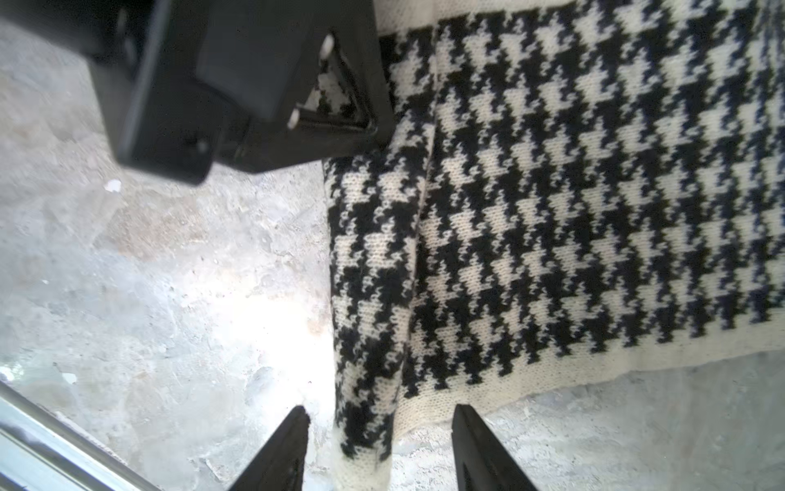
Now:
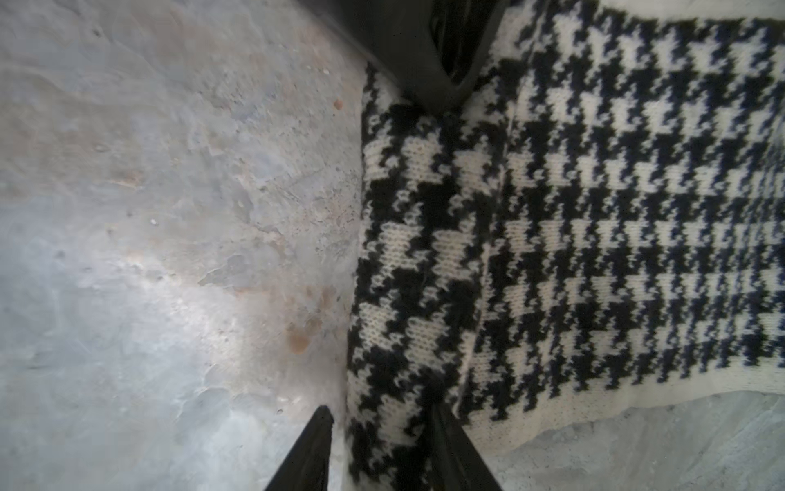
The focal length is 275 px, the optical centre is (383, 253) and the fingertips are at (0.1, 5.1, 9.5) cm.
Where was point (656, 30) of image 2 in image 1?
[577, 10]
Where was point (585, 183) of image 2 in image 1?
[525, 166]
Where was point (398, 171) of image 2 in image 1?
[340, 199]
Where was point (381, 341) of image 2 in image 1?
[346, 322]
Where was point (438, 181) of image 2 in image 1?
[366, 200]
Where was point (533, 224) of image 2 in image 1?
[476, 212]
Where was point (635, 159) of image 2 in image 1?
[578, 131]
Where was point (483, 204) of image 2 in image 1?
[400, 209]
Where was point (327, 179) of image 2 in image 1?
[318, 211]
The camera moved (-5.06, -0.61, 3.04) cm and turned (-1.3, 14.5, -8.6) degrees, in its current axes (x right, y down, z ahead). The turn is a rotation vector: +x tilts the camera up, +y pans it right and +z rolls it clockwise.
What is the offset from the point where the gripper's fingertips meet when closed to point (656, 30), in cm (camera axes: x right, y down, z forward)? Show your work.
Same point in image 1: (577, 10)
Lens distortion: small
Without the rotation = (577, 10) rotated by (1.3, -14.5, 8.6) degrees = (518, 57)
Disparity in x = 518 - 656 = -138 px
Pixels from centre = 518 - 383 = 135 px
Depth = (focal length · move right - pixels from centre · move ahead) / disparity = (275 · (-5.06) - 135 · 3.04) / (-138) = (-1391.5 - 410.4) / (-138) = -1801.9 / (-138) = 13.1 cm
Right of the camera ≈ 13.0 cm
Down from the camera ≈ -9.9 cm
Offset = (right, down, depth) - fingertips = (13.0, -9.9, 13.1) - (0.1, 5.1, 9.5) = (12.9, -15.0, 3.6) cm
Is that point where the fingertips would close? no
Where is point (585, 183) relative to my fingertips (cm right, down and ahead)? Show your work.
Same point in image 1: (525, 166)
Lens distortion: small
Without the rotation = (525, 166) rotated by (1.3, -14.5, 8.6) degrees = (457, 183)
Disparity in x = 457 - 585 = -128 px
Pixels from centre = 457 - 383 = 74 px
Depth = (focal length · move right - pixels from centre · move ahead) / disparity = (275 · (-5.06) - 74 · 3.04) / (-128) = (-1391.5 - 224.96) / (-128) = -1616.46 / (-128) = 12.6 cm
Right of the camera ≈ 9.2 cm
Down from the camera ≈ -3.0 cm
Offset = (right, down, depth) - fingertips = (9.2, -3.0, 12.6) - (0.1, 5.1, 9.5) = (9.1, -8.1, 3.1) cm
Is that point where the fingertips would close? no
